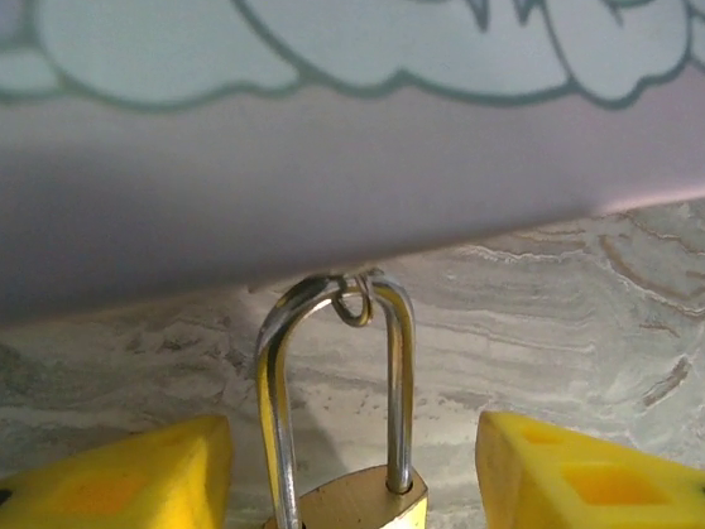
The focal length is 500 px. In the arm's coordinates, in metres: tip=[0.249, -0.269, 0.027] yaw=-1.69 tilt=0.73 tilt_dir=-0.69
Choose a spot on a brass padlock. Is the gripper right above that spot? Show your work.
Brass padlock: pixel (345, 523)
Where the gripper would land: (351, 440)
Error right in the picture ~ -0.006 m
Error up in the picture ~ -0.012 m
Picture right, in the arm's axes = (cos(yaw), sin(yaw)) = (cos(-1.69), sin(-1.69)) = (-0.119, -0.993)
Picture up, in the arm's axes = (-sin(yaw), cos(yaw)) = (0.993, -0.119)
Move = error right * picture right + error up * picture up = -0.006 * (-0.119, -0.993) + (-0.012) * (0.993, -0.119) = (-0.011, 0.007) m
Target = tip + move = (0.249, -0.269) + (-0.011, 0.007) = (0.238, -0.262) m
Distance to move = sqrt((-0.011)**2 + 0.007**2) = 0.013 m
Lined up (within 0.02 m)? 0.013 < 0.02, so yes
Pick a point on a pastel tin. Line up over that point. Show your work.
Pastel tin: pixel (315, 140)
Where the gripper would land: (351, 440)
Error right in the picture ~ -0.032 m
Error up in the picture ~ 0.032 m
Picture right, in the arm's axes = (cos(yaw), sin(yaw)) = (cos(-1.69), sin(-1.69)) = (-0.119, -0.993)
Picture up, in the arm's axes = (-sin(yaw), cos(yaw)) = (0.993, -0.119)
Move = error right * picture right + error up * picture up = -0.032 * (-0.119, -0.993) + 0.032 * (0.993, -0.119) = (0.036, 0.028) m
Target = tip + move = (0.249, -0.269) + (0.036, 0.028) = (0.285, -0.241) m
Distance to move = sqrt(0.036**2 + 0.028**2) = 0.046 m
Lined up already (within 0.02 m)? 0.046 >= 0.02, so no
